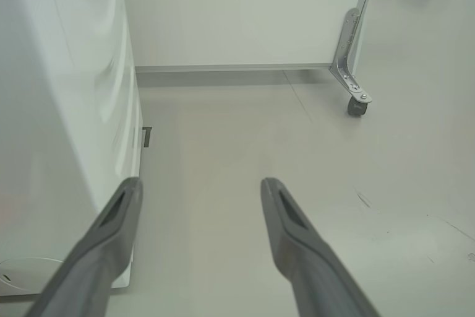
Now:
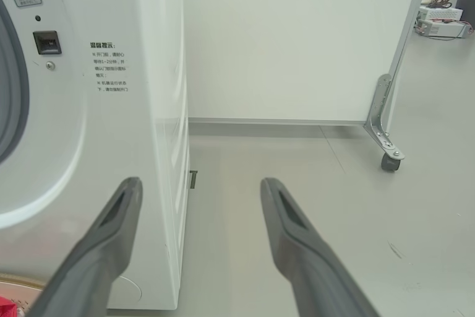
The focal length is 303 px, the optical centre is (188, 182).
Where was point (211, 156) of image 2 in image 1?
[165, 109]
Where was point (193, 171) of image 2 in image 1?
[146, 128]
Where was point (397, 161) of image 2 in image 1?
[364, 105]
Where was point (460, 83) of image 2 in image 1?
[424, 23]
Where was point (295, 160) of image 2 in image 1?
[257, 110]
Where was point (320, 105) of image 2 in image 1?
[283, 46]
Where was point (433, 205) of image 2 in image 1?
[400, 150]
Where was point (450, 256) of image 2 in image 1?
[419, 203]
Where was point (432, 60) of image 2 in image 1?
[396, 0]
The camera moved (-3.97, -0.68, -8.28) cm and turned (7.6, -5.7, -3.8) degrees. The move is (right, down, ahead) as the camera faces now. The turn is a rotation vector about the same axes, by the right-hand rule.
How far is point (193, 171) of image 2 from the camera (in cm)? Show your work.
Match in image 1: (146, 128)
Lens distortion: small
Corrected for the turn = (146, 128) rotated by (-7.6, 5.7, 3.8) degrees = (179, 167)
Disparity in x = 179 - 193 = -14 px
Pixels from centre = 179 - 188 = -9 px
Depth = (focal length * move right - pixels from centre * move ahead) / disparity = (303 * (-3.97) - (-9) * (-8.28)) / (-14) = (-1202.91 - 74.52) / (-14) = -1277.43 / (-14) = 91.2 cm
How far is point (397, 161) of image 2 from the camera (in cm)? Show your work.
Match in image 1: (364, 105)
Lens distortion: small
Corrected for the turn = (364, 105) rotated by (-7.6, 5.7, 3.8) degrees = (406, 156)
Disparity in x = 406 - 397 = 9 px, too small to triangulate
Estimated depth ≈ 84.2 cm
